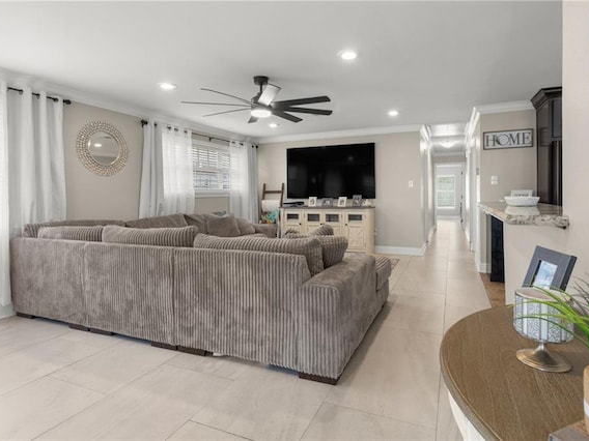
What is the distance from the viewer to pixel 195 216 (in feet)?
17.4

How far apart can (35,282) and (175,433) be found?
2445mm

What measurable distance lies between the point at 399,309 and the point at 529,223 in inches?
89.0

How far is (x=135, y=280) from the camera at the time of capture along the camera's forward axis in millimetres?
2731

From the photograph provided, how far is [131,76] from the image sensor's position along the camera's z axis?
3.65 metres

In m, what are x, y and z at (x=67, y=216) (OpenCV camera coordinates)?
(-2.63, -0.04, 4.13)

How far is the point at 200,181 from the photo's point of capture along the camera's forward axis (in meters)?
6.27

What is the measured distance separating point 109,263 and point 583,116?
3.04 meters

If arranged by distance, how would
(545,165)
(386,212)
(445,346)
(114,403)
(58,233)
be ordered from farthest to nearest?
1. (386,212)
2. (545,165)
3. (58,233)
4. (114,403)
5. (445,346)

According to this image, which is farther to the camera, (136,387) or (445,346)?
(136,387)

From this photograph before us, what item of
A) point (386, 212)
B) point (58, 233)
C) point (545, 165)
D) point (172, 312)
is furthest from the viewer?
point (386, 212)

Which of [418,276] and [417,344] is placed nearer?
[417,344]

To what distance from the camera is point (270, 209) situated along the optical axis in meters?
7.58

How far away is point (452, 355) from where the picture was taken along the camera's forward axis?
2.80 feet

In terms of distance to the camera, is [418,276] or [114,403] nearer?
[114,403]

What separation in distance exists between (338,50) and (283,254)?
188 centimetres

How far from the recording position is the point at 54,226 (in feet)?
11.9

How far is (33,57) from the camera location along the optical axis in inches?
124

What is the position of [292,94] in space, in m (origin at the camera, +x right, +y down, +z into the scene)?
(-0.02, -1.54, 4.29)

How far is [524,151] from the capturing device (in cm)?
476

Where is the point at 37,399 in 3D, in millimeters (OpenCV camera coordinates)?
(-1455, 1015, 2021)

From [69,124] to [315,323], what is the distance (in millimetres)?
3842

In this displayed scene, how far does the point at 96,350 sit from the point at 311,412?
1.77 meters
